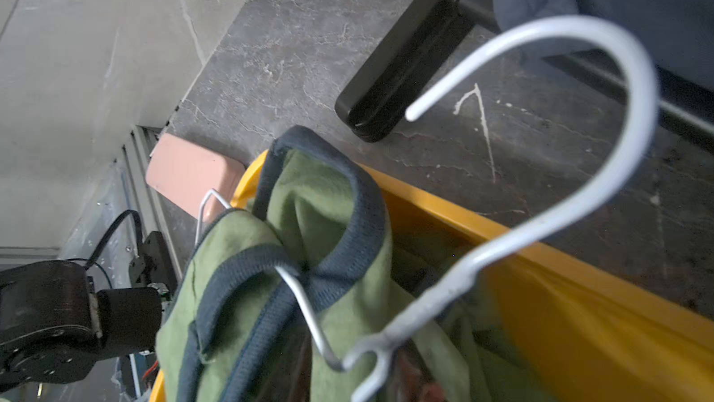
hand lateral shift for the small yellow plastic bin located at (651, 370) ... 133 mm to the right
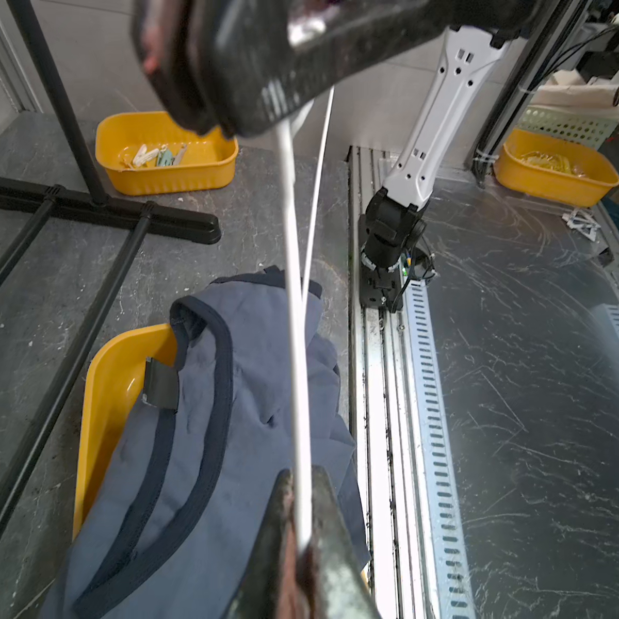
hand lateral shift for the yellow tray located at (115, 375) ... 229 mm to the left
